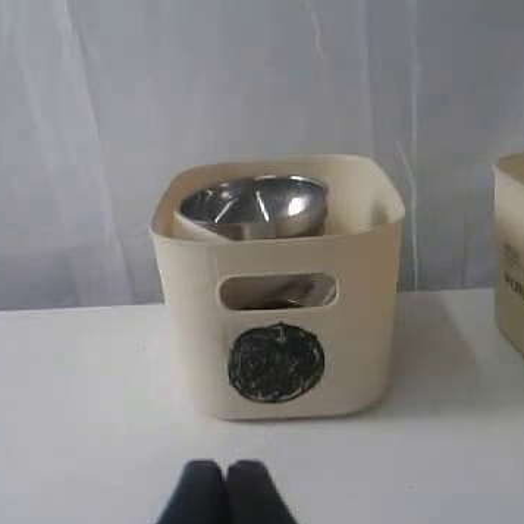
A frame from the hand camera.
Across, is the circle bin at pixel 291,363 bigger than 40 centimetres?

no

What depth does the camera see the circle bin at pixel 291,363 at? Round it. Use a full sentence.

The depth of the circle bin at pixel 291,363 is 49 centimetres.

